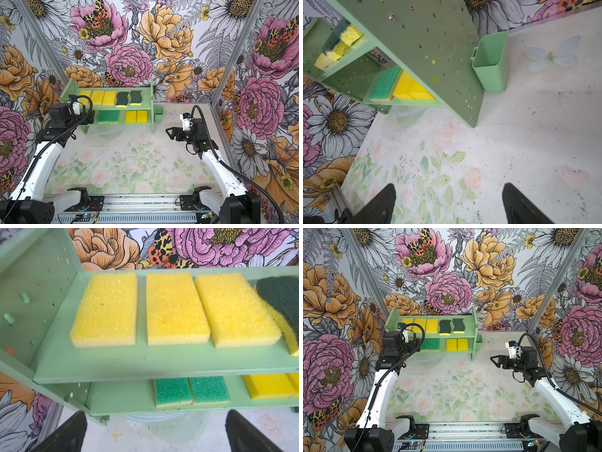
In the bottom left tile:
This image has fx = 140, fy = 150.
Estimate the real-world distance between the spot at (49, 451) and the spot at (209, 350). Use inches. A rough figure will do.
Around 6 inches.

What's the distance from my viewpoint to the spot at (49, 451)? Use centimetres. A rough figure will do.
Around 7 centimetres.

